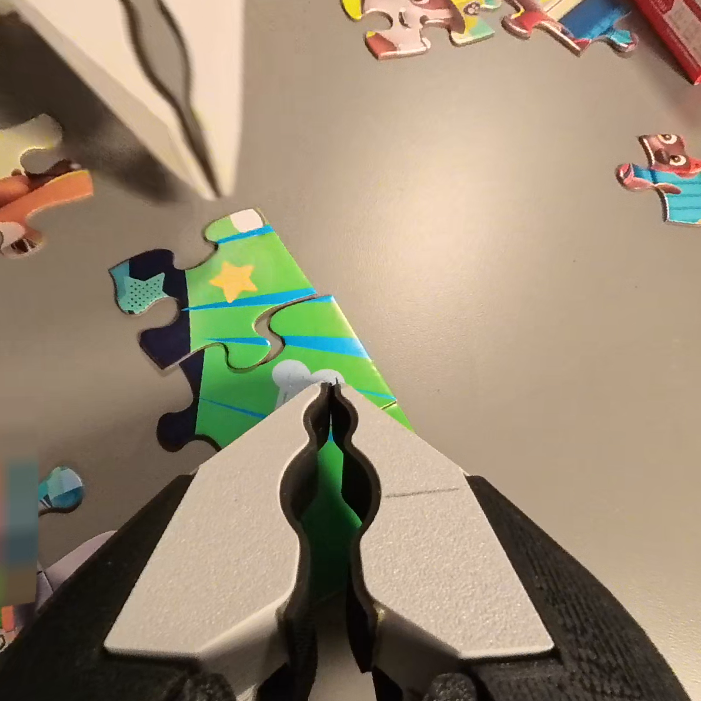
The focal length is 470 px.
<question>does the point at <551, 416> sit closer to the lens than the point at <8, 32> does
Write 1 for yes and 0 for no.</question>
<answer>1</answer>
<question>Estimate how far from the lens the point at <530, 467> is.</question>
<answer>It's 15.3 cm away.</answer>
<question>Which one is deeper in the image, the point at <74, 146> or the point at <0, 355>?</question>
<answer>The point at <74, 146> is the more distant one.</answer>
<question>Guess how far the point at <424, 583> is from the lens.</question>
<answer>Around 6.9 cm.</answer>
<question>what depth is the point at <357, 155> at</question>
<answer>Approximately 20.7 cm.</answer>
